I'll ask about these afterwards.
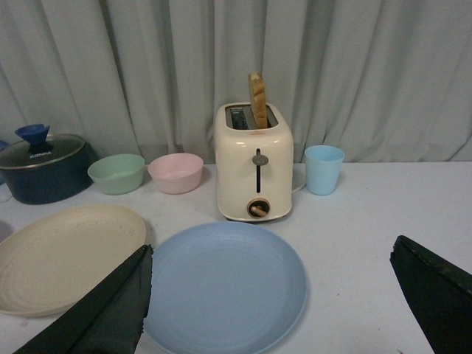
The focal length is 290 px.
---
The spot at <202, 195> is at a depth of 0.608m.
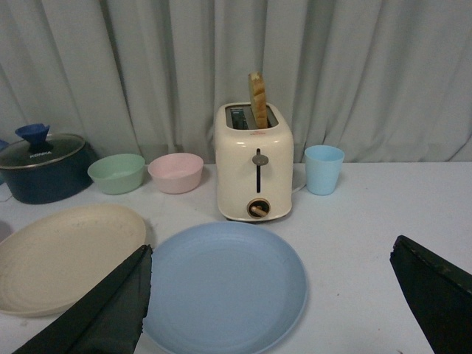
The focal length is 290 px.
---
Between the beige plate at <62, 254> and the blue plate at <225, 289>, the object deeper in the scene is the beige plate.
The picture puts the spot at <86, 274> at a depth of 0.424m.
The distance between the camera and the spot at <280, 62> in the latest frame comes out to 0.561m.
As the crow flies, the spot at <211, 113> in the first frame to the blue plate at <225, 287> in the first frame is 0.376m.
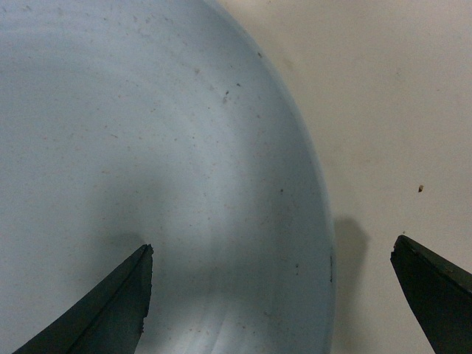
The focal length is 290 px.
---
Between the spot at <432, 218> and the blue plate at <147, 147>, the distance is 0.112m.
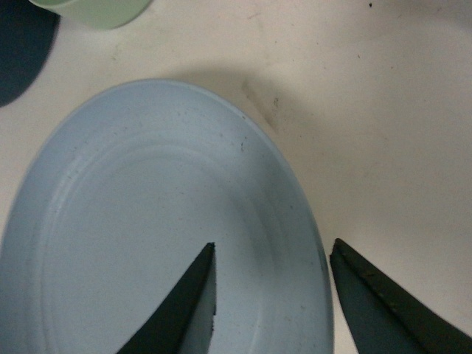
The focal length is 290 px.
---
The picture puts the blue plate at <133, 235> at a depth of 0.194m.
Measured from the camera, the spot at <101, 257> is 0.203m away.
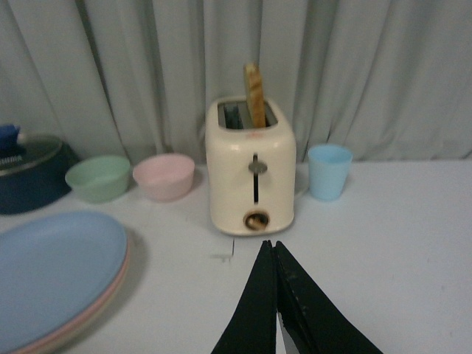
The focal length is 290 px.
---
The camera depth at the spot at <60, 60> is 0.502m.
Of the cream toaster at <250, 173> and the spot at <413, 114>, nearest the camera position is the cream toaster at <250, 173>.
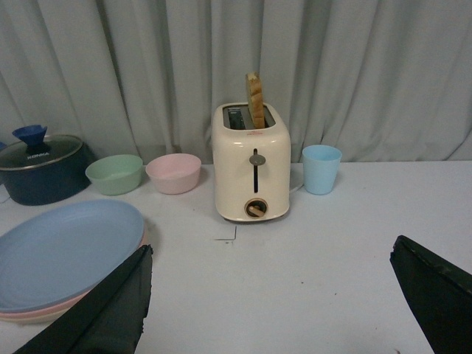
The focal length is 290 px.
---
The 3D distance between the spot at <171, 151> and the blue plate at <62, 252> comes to 0.313m.
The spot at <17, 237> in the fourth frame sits 0.215m from the camera.
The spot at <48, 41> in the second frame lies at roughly 0.557m from the camera.
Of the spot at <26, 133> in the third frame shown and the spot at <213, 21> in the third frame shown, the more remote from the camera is the spot at <26, 133> in the third frame shown.
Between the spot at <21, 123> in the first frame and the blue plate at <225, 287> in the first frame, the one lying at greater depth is the spot at <21, 123> in the first frame.
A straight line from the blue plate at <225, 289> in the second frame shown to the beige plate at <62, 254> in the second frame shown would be 0.268m long.
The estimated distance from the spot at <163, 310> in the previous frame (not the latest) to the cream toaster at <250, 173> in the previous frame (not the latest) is 0.203m.
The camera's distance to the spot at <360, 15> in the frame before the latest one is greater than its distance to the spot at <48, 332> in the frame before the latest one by 0.175m.
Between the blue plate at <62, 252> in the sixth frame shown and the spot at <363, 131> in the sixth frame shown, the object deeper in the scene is the spot at <363, 131> in the sixth frame shown.
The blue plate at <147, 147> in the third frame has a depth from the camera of 0.112m.
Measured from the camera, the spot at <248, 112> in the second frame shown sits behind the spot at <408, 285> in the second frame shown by 0.480m.
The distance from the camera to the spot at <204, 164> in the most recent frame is 0.718m.
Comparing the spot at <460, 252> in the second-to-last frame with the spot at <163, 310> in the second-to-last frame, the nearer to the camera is the spot at <163, 310> in the second-to-last frame.
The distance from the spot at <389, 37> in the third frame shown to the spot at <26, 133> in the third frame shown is 0.152m.
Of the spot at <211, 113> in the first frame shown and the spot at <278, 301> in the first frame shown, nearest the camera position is the spot at <278, 301> in the first frame shown.
